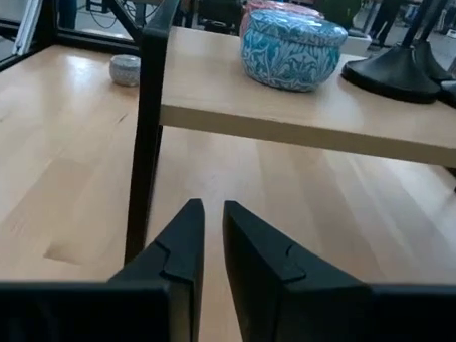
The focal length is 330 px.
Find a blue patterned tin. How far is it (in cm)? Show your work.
Location: (290, 51)
Edge pixels: (242, 39), (338, 63)
Size in the image = sqrt((338 - 242)^2 + (63 - 39)^2) = 99 px
Real size ≈ 6.0 cm
Distance from the camera = focal length * real size / size in the image = 330 * 6.0 / 99 = 20.0 cm
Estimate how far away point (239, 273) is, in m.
0.084
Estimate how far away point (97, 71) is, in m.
0.589
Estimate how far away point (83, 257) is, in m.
0.249
